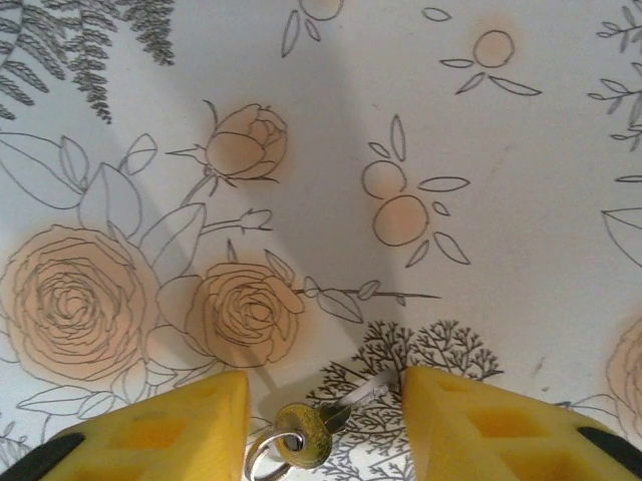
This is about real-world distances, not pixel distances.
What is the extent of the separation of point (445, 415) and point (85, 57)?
10.7cm

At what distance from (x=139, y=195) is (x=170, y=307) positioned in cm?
2.7

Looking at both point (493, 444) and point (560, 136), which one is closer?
point (493, 444)

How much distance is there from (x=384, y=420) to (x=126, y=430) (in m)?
0.057

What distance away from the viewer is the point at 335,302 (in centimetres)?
9.2

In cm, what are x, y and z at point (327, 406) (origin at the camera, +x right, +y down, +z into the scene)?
(0.1, 4.1, 9.5)

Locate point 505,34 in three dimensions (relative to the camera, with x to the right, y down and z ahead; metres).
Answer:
(0.039, -0.045, 0.084)

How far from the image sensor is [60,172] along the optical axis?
92 millimetres

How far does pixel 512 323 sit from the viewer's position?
0.091m

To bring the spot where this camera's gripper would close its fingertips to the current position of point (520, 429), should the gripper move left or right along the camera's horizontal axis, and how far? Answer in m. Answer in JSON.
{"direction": "right", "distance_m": 0.033}

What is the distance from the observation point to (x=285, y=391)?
3.75 inches

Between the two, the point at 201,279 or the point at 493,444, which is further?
the point at 201,279

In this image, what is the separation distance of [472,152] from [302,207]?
4.0cm

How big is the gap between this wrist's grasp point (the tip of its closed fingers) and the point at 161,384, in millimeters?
42

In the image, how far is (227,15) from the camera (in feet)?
0.284

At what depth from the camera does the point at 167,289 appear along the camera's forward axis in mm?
94

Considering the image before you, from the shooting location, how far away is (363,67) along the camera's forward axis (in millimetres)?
86

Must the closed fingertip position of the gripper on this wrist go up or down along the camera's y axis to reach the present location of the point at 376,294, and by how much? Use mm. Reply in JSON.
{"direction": "up", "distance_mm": 23}

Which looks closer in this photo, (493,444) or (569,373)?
(493,444)

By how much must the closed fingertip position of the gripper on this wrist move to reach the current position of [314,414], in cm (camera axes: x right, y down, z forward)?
(-0.3, 0.5, -0.1)

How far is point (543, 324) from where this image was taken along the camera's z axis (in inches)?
3.57

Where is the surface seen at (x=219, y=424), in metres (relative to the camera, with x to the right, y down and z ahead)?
(-0.018, 0.032, 0.068)

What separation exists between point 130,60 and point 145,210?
0.112ft

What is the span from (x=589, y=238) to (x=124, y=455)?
10.1cm

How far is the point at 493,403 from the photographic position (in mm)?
72
